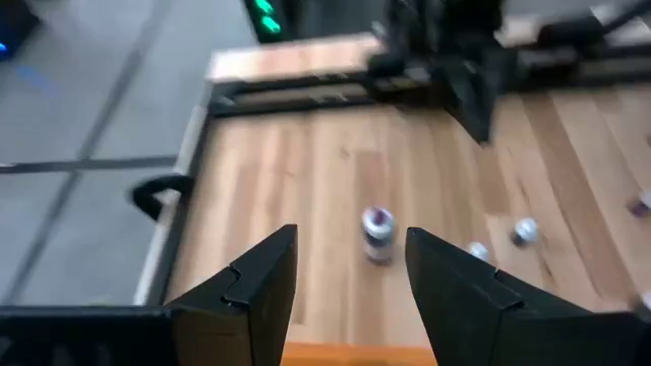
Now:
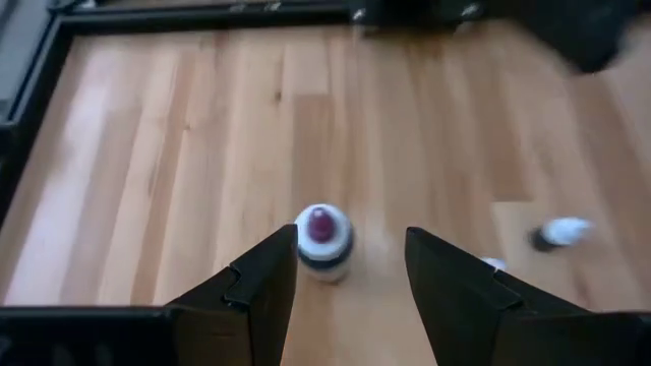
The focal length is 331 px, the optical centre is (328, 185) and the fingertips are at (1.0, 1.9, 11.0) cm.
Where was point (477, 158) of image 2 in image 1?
[475, 188]
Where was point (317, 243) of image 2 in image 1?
[377, 227]
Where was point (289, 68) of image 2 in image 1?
[353, 135]
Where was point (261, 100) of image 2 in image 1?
[335, 156]
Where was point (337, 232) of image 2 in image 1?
[387, 222]
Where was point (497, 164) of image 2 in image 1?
[489, 191]
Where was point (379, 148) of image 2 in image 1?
[411, 185]
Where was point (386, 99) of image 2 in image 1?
[415, 153]
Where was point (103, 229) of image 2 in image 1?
[242, 235]
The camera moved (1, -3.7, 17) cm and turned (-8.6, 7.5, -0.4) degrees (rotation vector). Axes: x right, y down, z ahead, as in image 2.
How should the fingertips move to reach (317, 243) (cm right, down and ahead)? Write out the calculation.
Match in image 1: (377, 227)
Lens distortion: small
With the camera's turn undone = (377, 227) rotated by (8.6, -7.5, 0.4) degrees = (333, 177)
Disparity in y = 177 - 243 = -66 px
Pixels from centre = 177 - 185 = -8 px
Depth = (focal length * move down - pixels from centre * move ahead) / disparity = (331 * (-3.7) - (-8) * 17) / (-66) = (-1224.7 - (-136)) / (-66) = -1088.7 / (-66) = 16.5 cm
Right of the camera = (x - centre x) * depth / focal length = (317 - 328) * 16.5 / 331 = -0.5 cm
Down from the camera = (y - centre y) * depth / focal length = (243 - 185) * 16.5 / 331 = 2.9 cm
From the fingertips = (right, down, depth) - fingertips = (-0.5, 2.9, 16.5) - (1.0, 1.9, 11.0) = (-1.5, 1.0, 5.5) cm
Between the fingers? no
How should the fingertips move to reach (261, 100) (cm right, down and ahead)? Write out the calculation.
Match in image 1: (335, 156)
Lens distortion: small
With the camera's turn undone = (335, 156) rotated by (8.6, -7.5, 0.4) degrees = (291, 104)
Disparity in x = 291 - 261 = 30 px
Pixels from centre = 291 - 328 = -37 px
Depth = (focal length * move right - pixels from centre * move ahead) / disparity = (331 * 1 - (-37) * 17) / 30 = (331 - (-629)) / 30 = 960 / 30 = 32.0 cm
Right of the camera = (x - centre x) * depth / focal length = (261 - 328) * 32.0 / 331 = -6.5 cm
Down from the camera = (y - centre y) * depth / focal length = (100 - 185) * 32.0 / 331 = -8.2 cm
From the fingertips = (right, down, depth) - fingertips = (-6.5, -8.2, 32.0) - (1.0, 1.9, 11.0) = (-7.5, -10.1, 21.0) cm
Between the fingers? no
